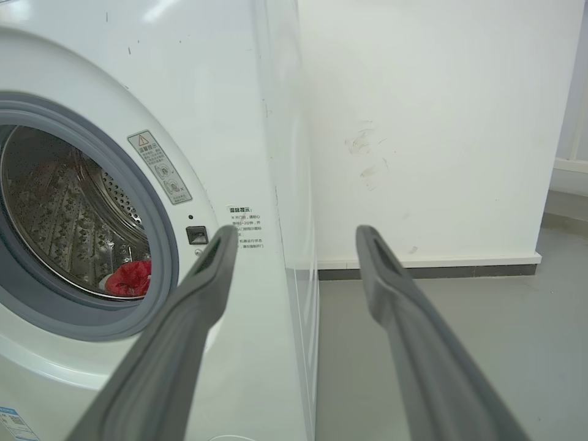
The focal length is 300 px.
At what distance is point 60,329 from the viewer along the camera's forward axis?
0.445 metres

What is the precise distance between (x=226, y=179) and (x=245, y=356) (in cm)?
23.9

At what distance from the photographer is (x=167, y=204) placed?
0.335 m

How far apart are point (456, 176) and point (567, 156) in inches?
32.63

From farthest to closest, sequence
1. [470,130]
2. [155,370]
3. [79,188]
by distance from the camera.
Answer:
[470,130] > [79,188] > [155,370]

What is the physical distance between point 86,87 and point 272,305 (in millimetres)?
298

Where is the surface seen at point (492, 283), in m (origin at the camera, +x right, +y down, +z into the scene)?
(0.630, 0.199, 0.947)

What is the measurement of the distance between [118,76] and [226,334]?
0.999 feet

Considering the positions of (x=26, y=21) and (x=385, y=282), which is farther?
(x=26, y=21)

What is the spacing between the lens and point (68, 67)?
279 mm

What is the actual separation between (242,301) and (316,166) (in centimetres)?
62.2

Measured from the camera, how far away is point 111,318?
45.0 centimetres

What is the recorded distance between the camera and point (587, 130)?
1.183 meters

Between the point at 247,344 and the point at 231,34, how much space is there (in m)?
0.340

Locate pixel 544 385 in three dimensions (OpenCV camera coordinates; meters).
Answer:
(0.535, 0.354, 0.623)

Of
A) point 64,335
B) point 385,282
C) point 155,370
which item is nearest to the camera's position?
point 155,370

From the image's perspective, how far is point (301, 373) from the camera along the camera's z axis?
419mm

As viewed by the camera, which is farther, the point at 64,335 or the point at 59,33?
the point at 64,335

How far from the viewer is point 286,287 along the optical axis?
0.342m

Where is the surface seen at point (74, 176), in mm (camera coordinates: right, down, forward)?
(-519, -105, 698)

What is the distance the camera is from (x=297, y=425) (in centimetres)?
44.8

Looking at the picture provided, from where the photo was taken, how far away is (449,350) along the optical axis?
0.215 feet

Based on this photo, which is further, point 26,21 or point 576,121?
point 576,121
